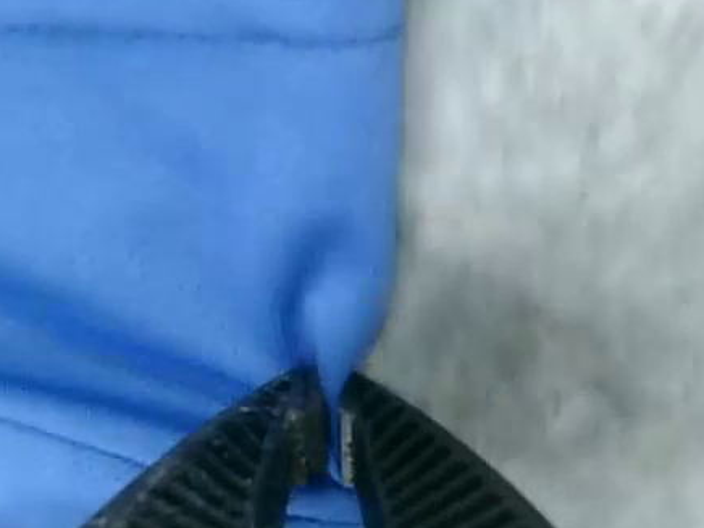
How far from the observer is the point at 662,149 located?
98 millimetres

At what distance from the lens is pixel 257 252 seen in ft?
0.35

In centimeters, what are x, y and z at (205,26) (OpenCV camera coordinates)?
(-1.8, -3.0, 9.5)

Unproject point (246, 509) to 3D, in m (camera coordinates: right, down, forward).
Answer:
(-0.014, 0.032, 0.096)

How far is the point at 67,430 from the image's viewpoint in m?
0.12

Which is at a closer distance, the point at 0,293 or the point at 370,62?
the point at 370,62

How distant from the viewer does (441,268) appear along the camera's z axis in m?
0.11

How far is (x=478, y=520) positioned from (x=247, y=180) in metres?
0.06

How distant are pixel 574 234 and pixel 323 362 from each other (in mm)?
42

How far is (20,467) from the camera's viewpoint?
0.420 ft

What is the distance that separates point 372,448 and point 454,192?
39 millimetres

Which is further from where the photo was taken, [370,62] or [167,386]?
[167,386]

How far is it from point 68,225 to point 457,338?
0.06 m

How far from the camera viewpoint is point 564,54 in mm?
93

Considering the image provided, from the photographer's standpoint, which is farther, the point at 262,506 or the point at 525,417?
the point at 525,417

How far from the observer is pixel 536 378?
0.383 feet

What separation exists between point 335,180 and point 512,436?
5.5 centimetres

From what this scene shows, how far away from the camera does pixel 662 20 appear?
91 mm

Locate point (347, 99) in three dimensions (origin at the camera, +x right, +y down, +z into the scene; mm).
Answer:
(0, -21, 95)

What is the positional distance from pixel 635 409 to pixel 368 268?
51mm

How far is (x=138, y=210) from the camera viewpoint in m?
0.11
